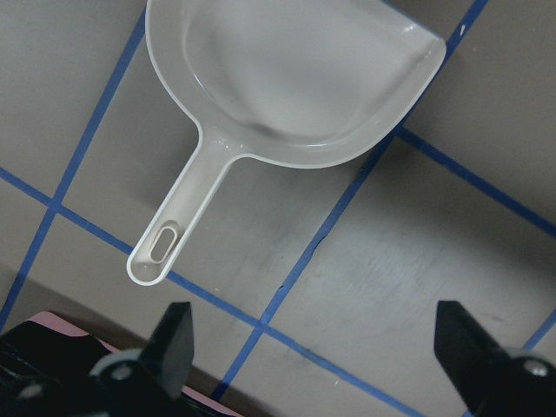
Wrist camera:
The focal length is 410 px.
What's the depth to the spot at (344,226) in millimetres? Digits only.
388
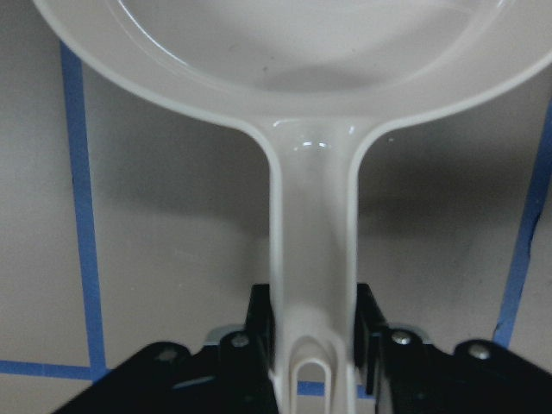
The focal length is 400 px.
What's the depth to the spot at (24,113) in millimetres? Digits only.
205
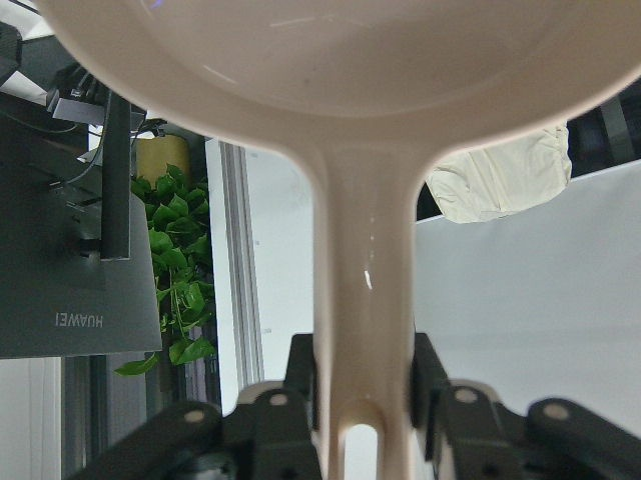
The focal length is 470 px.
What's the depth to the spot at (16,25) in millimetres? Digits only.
660
